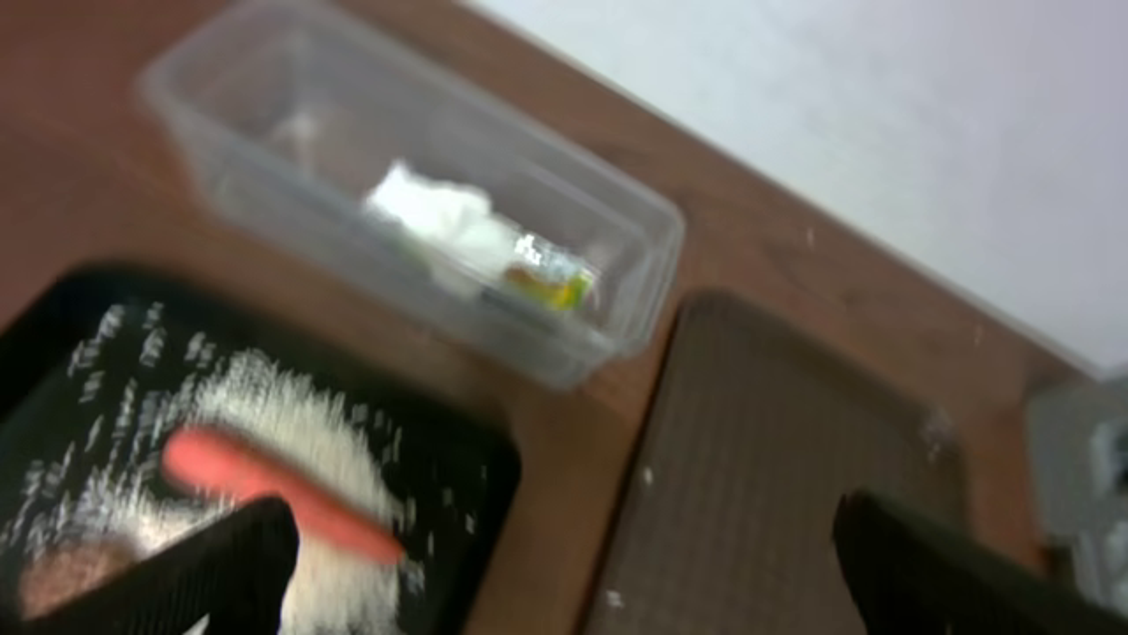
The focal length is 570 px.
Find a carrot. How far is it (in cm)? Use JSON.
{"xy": [214, 461], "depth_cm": 29.6}
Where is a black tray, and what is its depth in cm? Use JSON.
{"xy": [452, 450], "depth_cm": 36.9}
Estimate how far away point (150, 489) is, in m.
0.303
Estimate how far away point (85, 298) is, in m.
0.321
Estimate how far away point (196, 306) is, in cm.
34.5
